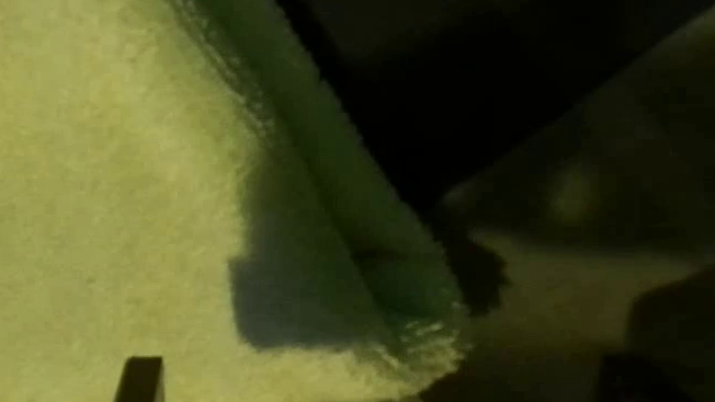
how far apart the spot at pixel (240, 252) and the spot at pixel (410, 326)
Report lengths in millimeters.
~44 millimeters
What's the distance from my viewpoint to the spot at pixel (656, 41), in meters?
~0.14 meters
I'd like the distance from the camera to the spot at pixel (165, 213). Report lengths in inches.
~8 inches
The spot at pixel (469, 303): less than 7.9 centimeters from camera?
no
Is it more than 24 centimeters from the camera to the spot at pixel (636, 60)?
no
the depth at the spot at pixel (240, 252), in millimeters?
~189 millimeters
